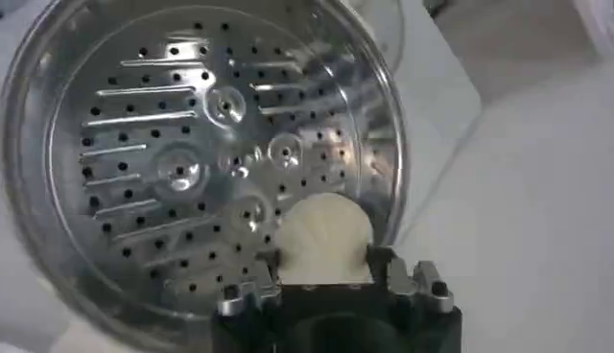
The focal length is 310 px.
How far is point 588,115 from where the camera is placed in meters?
0.494

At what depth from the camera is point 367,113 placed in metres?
0.321

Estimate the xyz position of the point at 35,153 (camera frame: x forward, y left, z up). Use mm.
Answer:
(210, 186, 18)

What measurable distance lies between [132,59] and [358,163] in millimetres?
230

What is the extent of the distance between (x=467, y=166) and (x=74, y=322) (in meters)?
0.617

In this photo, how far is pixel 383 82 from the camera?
0.287 meters

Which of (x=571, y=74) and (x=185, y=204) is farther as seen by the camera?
(x=571, y=74)

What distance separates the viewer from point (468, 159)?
60.9cm

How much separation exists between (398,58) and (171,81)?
17.77 inches

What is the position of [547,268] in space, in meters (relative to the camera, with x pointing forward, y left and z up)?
(0.372, -0.287, -0.105)

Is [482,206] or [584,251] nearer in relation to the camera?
[584,251]

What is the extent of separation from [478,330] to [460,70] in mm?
524

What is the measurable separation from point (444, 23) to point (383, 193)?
54.60 inches

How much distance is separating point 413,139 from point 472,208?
0.535 feet

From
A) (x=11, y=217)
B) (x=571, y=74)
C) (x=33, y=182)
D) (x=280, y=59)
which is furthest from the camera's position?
(x=571, y=74)

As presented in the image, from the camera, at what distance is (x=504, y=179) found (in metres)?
0.513

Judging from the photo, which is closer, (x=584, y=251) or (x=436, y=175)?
(x=584, y=251)

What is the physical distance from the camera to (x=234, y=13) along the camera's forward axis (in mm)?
292

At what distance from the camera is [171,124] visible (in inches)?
10.57

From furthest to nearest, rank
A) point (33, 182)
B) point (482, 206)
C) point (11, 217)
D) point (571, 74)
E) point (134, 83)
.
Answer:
1. point (571, 74)
2. point (482, 206)
3. point (134, 83)
4. point (33, 182)
5. point (11, 217)

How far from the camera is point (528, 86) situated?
64.3cm

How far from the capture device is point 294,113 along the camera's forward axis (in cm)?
32.0

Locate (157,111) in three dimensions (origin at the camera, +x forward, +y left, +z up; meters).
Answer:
(0.263, 0.128, 0.059)
